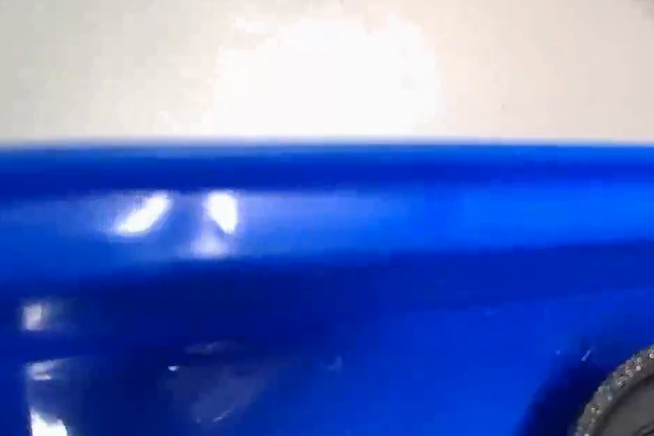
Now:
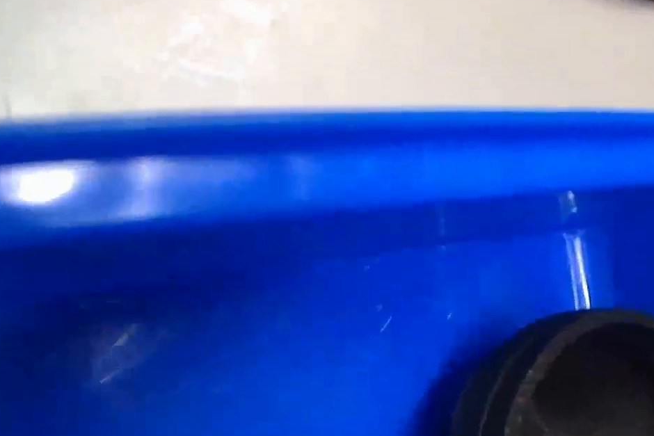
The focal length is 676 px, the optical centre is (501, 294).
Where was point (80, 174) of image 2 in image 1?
moved
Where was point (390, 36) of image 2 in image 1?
[598, 113]
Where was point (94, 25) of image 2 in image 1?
[355, 111]
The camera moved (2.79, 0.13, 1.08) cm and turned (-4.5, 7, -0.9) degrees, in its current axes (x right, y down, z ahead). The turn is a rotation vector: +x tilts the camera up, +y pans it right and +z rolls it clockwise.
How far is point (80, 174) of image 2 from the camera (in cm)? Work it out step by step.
In image 1: it moved, so can't triangulate
Estimated depth ≈ 5.5 cm
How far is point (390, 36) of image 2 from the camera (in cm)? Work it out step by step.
In image 1: (598, 113)
Lens distortion: small
With the camera's turn undone = (598, 113) rotated by (4.5, -7, 0.9) degrees = (519, 58)
Parallax in x = 519 − 390 = 129 px
Pixels from centre = 519 − 501 = 18 px
Depth = (focal length × move right − pixels from centre × move ahead) / parallax = (676 × 2.79 − 18 × 1.08) / 129 = (1886.04 − 19.44) / 129 = 1866.6 / 129 = 14.5 cm
